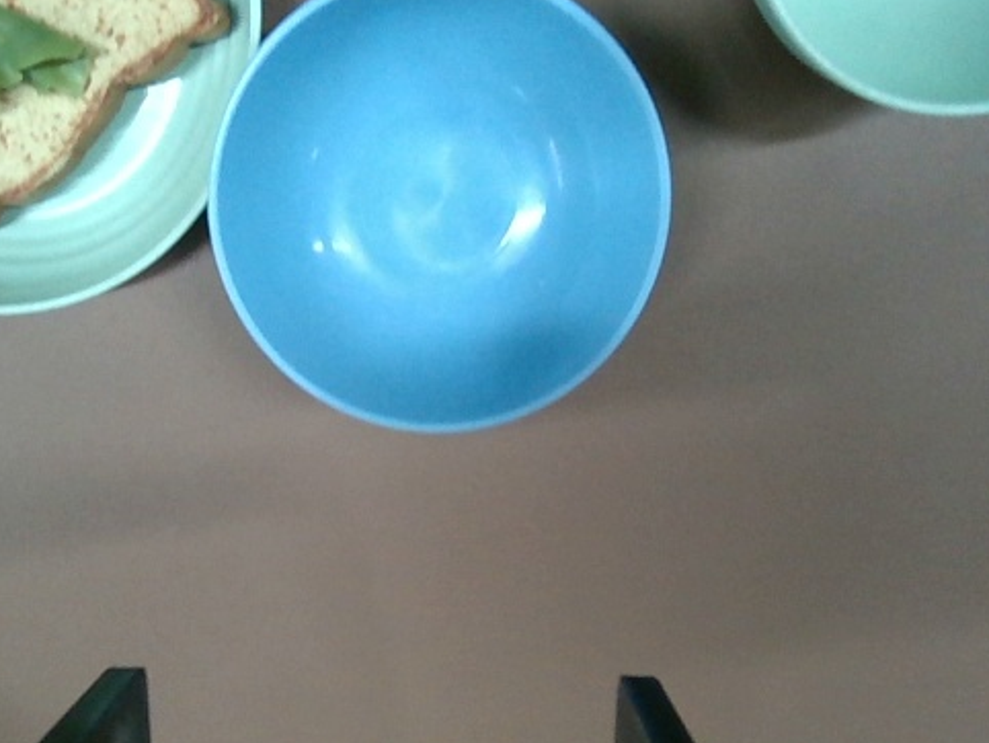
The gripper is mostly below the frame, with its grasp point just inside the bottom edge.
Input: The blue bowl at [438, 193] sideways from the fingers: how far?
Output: 0.012 metres to the right
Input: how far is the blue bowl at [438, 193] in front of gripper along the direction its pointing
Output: 0.130 metres
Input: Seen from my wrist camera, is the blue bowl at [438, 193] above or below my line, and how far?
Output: 0.131 metres up
